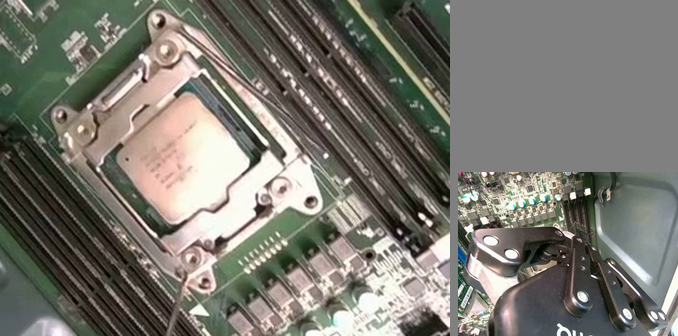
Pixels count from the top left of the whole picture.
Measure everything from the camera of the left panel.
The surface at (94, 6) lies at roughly two hundred four millimetres from the camera.
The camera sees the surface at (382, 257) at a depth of two hundred nine millimetres.
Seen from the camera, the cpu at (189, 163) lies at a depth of two hundred millimetres.
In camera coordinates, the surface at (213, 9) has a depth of two hundred millimetres.
